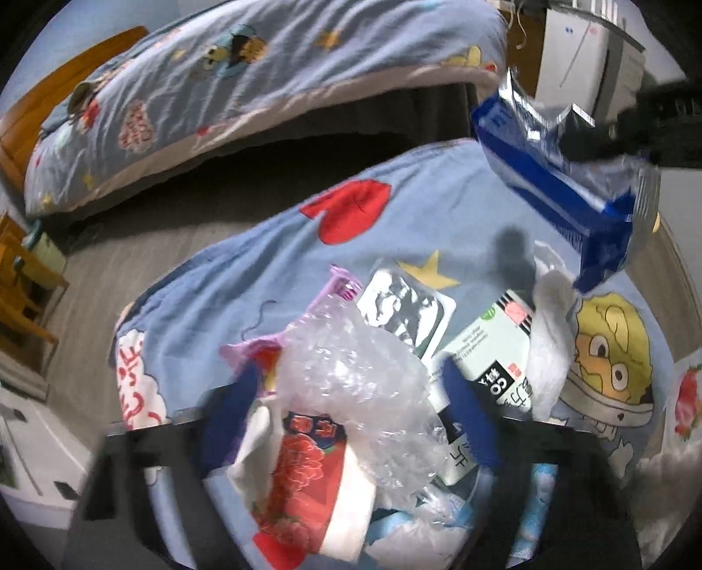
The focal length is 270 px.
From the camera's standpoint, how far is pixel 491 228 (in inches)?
8.87

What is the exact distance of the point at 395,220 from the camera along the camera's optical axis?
0.24 meters

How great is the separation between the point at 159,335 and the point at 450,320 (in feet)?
0.81

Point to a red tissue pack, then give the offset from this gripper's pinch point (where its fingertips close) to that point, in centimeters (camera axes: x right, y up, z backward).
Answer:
(306,473), offset (-2.1, -5.4, 2.3)

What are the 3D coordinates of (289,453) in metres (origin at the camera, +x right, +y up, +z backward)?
(-0.031, -0.082, -0.116)

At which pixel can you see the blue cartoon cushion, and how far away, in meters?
(263, 280), 0.220 meters

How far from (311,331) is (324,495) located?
0.271 feet

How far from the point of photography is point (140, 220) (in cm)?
70.5

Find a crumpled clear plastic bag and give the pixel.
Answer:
(351, 373)

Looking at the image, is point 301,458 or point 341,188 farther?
point 341,188

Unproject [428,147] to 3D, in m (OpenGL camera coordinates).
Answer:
(0.095, 0.173, -0.287)

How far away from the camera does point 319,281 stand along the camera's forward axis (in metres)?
0.22

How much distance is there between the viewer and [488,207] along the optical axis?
23.8 cm

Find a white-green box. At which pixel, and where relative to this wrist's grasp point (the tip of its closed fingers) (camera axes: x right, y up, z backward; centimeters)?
[491, 346], offset (9.1, -0.2, -2.6)

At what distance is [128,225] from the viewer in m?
0.71

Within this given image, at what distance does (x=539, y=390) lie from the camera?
0.14 m

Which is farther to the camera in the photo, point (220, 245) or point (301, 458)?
point (220, 245)

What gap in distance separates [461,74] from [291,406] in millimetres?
414

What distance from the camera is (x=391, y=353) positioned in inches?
4.44

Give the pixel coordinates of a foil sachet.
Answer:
[404, 311]

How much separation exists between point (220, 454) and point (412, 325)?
15.0 cm

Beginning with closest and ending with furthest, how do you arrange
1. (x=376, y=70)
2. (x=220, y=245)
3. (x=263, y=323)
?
(x=263, y=323) → (x=220, y=245) → (x=376, y=70)

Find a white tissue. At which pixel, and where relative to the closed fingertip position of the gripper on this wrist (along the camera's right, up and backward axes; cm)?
(548, 333), offset (13.6, 0.5, -1.8)
